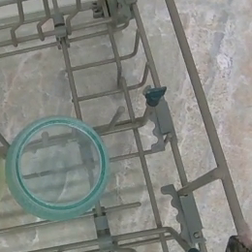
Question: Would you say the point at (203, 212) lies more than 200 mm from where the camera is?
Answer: yes

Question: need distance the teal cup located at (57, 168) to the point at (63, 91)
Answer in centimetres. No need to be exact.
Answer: 17 cm

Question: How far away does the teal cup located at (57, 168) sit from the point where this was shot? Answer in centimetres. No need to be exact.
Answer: 21 cm

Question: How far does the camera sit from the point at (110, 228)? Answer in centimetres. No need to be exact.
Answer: 34 cm

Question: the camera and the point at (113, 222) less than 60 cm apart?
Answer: yes

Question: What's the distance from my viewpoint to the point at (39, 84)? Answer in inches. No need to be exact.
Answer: 15 in

